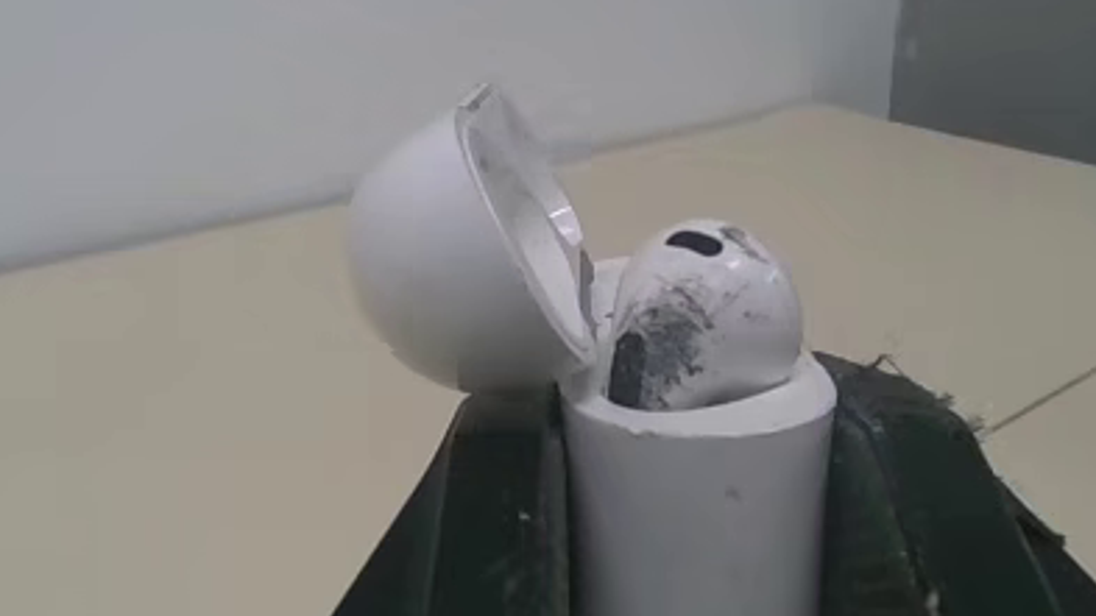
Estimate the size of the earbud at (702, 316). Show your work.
Physical size ~ 1.3 cm
Edge pixels: (614, 310), (798, 323)
Size in pixels = sqrt((798 - 614)**2 + (323 - 310)**2) = 184 px
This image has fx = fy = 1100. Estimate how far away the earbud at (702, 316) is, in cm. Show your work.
Distance from the camera = focal length * physical size / size in pixels = 1100 * 1.3 / 184 = 7.8 cm
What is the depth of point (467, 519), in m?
0.068
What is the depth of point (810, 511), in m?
0.078
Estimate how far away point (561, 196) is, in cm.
8.6
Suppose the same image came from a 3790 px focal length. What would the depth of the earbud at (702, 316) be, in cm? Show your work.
Distance from the camera = focal length * physical size / size in pixels = 3790 * 1.3 / 184 = 26.8 cm
